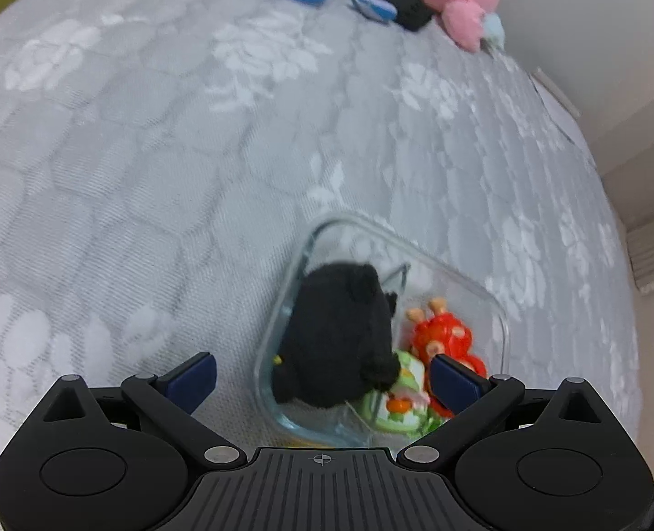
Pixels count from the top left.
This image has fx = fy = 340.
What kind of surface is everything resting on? A pale grey quilted bed cover with a floral pattern
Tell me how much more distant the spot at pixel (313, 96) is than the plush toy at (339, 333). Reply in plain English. The spot at pixel (313, 96) is farther by 5.7 in.
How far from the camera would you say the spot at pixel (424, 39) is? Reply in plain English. That's 20.6 in.
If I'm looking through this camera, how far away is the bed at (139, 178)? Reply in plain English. It's 8.4 in away.
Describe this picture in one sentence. A black gripper is held over a clear container of small toys, including a black one and a red one, on a pale grey quilted surface with more soft items at the far edge.
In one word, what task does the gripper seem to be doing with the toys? Sorting
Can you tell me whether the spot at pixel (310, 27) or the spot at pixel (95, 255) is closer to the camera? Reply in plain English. Pretty sure it's the spot at pixel (95, 255).
